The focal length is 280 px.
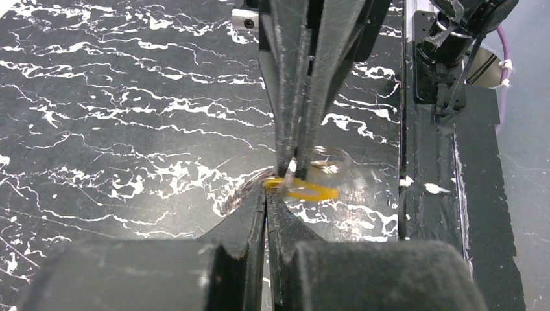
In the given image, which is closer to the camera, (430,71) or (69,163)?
(69,163)

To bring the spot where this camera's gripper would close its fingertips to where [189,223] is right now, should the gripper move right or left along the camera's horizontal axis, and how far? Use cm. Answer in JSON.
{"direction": "left", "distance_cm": 9.2}

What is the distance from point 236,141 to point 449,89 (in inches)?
12.29

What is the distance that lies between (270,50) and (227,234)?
0.342 ft

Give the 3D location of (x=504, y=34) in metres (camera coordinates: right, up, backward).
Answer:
(0.394, 0.208, -0.464)

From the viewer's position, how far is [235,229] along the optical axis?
0.09 meters

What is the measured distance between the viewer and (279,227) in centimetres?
8.9

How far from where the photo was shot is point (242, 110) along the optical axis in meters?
0.40

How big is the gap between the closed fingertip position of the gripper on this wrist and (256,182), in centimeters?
20.0

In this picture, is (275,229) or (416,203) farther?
(416,203)

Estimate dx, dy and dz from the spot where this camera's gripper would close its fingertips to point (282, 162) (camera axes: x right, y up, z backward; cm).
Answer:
(0.7, 1.6, 3.8)

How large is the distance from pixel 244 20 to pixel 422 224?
0.30m

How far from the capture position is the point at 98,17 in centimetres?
49.9

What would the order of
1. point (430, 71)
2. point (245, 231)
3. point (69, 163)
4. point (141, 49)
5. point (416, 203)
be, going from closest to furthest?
point (245, 231) → point (416, 203) → point (69, 163) → point (430, 71) → point (141, 49)

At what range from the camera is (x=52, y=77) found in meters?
0.43

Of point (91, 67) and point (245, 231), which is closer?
point (245, 231)

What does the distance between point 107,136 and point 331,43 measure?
1.229 feet

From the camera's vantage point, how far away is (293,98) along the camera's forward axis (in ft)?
0.34

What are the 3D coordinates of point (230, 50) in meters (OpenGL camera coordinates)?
(-0.064, 0.175, -0.454)

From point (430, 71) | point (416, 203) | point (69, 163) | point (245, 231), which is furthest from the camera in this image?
point (430, 71)

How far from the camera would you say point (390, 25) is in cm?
47.8

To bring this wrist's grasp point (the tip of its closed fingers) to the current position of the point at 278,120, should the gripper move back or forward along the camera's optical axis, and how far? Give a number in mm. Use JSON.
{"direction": "back", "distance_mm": 36}

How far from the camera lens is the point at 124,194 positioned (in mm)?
345

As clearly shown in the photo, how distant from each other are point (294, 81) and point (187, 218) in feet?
0.89

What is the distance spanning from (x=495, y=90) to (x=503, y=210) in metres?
0.19

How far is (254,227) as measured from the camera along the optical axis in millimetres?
90

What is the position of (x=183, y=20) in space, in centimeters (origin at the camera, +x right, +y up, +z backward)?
(-15.3, 24.3, -49.1)
